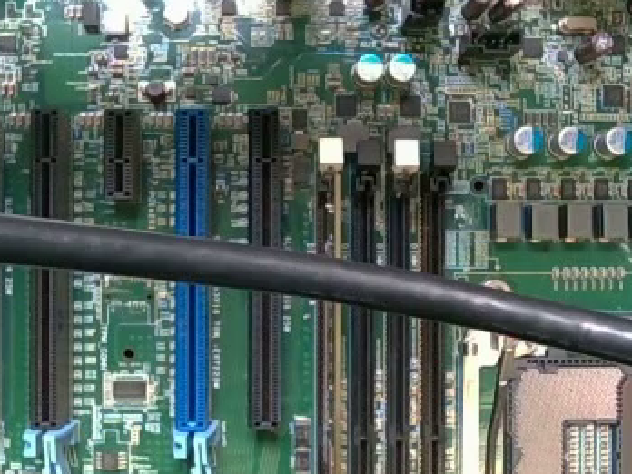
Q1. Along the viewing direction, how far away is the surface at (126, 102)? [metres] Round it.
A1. About 0.21 metres

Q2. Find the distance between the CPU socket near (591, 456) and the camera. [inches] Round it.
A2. About 8 inches

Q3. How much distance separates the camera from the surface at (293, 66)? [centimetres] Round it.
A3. About 21 centimetres

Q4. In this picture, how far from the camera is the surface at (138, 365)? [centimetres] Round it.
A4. About 21 centimetres

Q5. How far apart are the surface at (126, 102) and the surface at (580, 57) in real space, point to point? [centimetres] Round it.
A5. About 13 centimetres

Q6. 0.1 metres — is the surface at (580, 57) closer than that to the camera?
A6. No

